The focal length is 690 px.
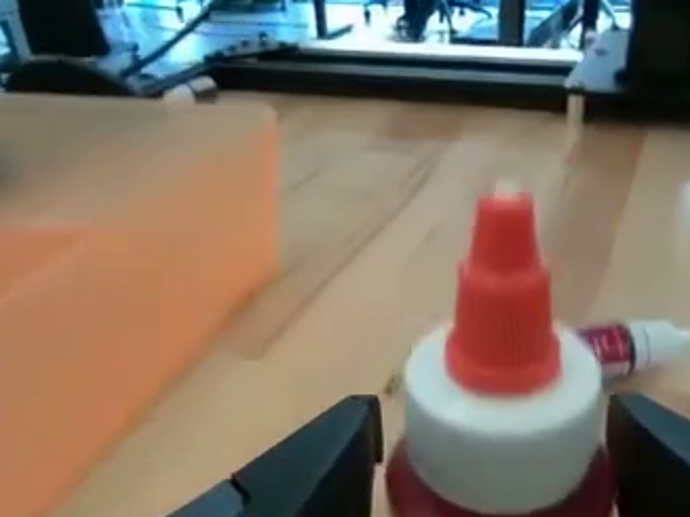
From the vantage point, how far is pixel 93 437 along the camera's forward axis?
0.22m

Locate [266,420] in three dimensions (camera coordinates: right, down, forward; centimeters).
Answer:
(-2.5, 5.4, 22.9)

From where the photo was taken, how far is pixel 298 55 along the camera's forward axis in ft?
2.03

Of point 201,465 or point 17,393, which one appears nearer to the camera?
point 17,393

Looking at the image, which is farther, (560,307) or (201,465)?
(560,307)

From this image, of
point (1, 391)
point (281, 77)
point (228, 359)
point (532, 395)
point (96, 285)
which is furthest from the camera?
point (281, 77)

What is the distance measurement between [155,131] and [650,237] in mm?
235

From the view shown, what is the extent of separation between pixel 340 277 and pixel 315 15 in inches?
169.84

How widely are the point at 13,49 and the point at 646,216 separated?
3738 millimetres

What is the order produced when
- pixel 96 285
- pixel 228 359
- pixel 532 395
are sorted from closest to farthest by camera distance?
pixel 532 395 → pixel 96 285 → pixel 228 359

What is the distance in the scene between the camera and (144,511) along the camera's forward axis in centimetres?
20.0

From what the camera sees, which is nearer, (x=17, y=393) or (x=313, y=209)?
(x=17, y=393)

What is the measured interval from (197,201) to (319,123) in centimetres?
26.4

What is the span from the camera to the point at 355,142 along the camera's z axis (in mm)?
460

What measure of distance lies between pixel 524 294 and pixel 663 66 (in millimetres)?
448

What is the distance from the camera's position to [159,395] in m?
0.25

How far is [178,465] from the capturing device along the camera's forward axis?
8.48 inches

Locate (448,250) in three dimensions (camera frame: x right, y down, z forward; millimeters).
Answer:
(49, -4, 318)

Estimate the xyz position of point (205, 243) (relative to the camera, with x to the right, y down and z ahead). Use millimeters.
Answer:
(-50, -5, 262)

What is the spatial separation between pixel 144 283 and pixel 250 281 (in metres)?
0.07

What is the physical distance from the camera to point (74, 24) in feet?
11.93

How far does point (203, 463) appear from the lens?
0.21 m

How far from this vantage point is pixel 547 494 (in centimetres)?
8.2
